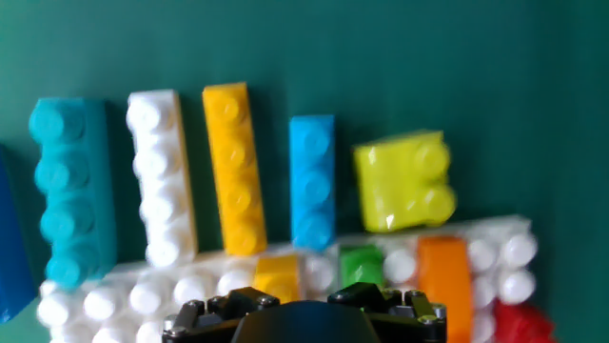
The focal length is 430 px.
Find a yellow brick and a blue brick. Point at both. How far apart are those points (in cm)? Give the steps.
Yellow brick: pixel (225, 96), depth ≈ 30.1 cm
Blue brick: pixel (68, 130), depth ≈ 28.2 cm
Offset in the image plane ≈ 10.1 cm
Depth offset = 30.1 − 28.2 = 1.9 cm
Distance = √(offset in the image plane² + depth offset²) = √(10.1² + 1.9²) = 10.3 cm
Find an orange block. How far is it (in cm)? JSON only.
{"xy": [444, 281], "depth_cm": 32.4}
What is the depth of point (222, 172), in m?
0.32
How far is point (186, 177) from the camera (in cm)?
32.9
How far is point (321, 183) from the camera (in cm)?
29.7
